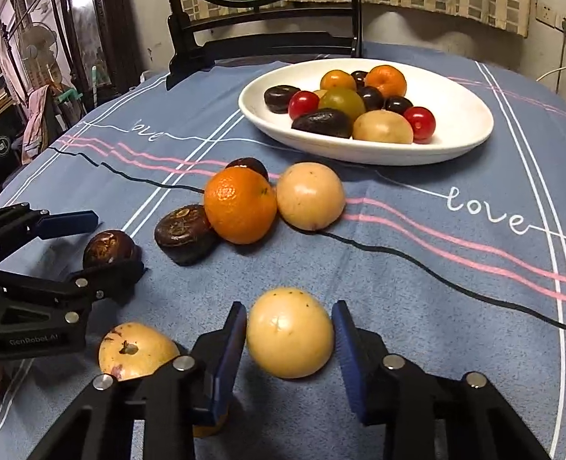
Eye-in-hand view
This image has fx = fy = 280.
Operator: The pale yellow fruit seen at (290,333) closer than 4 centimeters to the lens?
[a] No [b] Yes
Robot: [a]
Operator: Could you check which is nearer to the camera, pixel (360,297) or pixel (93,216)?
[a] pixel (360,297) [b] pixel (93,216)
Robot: [a]
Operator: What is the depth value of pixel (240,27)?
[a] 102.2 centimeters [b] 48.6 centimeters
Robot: [a]
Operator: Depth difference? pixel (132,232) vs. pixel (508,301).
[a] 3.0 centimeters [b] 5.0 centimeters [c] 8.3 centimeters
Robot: [c]
